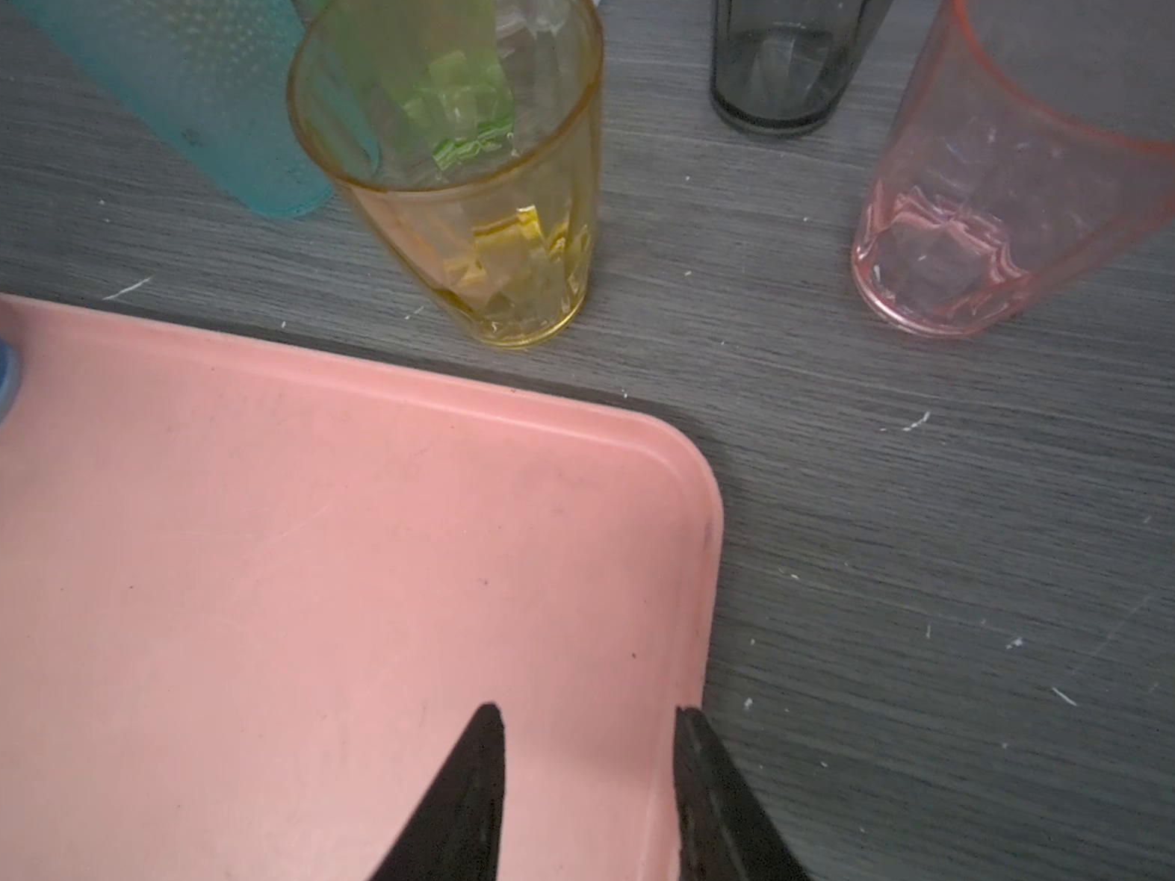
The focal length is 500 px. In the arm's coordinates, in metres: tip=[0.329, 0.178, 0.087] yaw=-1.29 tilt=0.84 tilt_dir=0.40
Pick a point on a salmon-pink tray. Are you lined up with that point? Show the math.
Salmon-pink tray: pixel (251, 554)
Going straight down, the gripper lands at: (618, 694)
Error right in the image ≈ -0.135 m
Error up in the image ≈ 0.044 m
Image right, in the arm's axes = (cos(yaw), sin(yaw)) = (cos(-1.29), sin(-1.29)) = (0.277, -0.961)
Image up, in the arm's axes = (-sin(yaw), cos(yaw)) = (0.961, 0.277)
Move = error right × image right + error up × image up = -0.135 × (0.277, -0.961) + 0.044 × (0.961, 0.277) = (0.005, 0.142) m
Goal = tip + move = (0.329, 0.178) + (0.005, 0.142) = (0.334, 0.320) m
Distance to move = √(0.005² + 0.142²) = 0.142 m
Lined up (within 0.02 m)? 0.142 ≥ 0.02, so no
